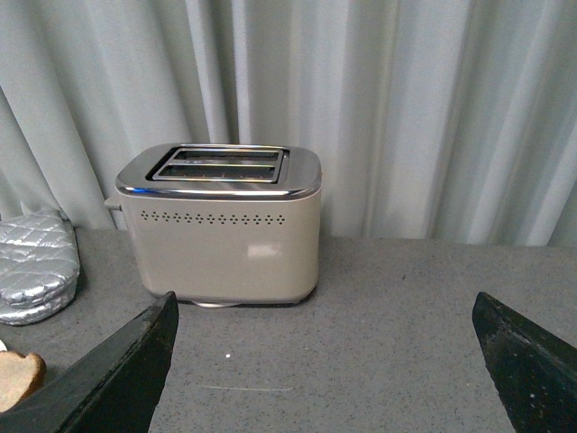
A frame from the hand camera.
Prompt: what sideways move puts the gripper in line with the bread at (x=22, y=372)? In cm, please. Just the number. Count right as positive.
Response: -27.8

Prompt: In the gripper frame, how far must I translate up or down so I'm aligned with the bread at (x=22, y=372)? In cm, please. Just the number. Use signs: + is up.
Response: -24.3

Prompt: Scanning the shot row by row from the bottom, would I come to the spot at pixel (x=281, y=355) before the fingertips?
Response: yes

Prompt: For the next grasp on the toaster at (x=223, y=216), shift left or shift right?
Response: left

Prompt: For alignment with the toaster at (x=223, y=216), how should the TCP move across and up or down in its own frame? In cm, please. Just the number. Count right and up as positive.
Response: (-8.4, -13.2)

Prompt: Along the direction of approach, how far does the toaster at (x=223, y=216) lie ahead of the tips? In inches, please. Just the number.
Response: 11.1

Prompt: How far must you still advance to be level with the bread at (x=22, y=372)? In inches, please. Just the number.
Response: 6.2

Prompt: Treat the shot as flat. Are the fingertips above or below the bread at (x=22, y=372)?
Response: above

